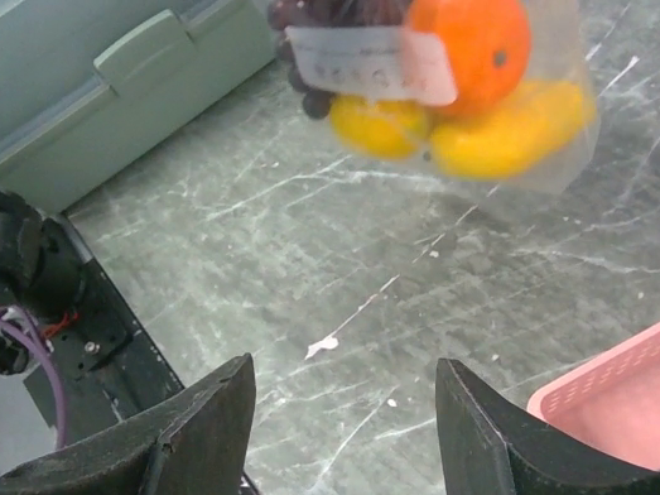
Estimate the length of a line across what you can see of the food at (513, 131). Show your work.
True size ≈ 4.5 cm
Edge pixels: (501, 104), (530, 167)
Apparent size = √((530 - 501)² + (167 - 104)²) = 69 px
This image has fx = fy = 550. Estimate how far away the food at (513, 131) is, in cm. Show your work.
Distance from the camera = focal length × true size / apparent size = 550 × 4.5 / 69 = 35.9 cm
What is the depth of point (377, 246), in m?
0.524
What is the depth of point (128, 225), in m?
0.601
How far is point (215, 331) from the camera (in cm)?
52.8
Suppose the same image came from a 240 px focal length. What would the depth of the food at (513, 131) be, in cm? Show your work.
Distance from the camera = focal length × true size / apparent size = 240 × 4.5 / 69 = 15.7 cm
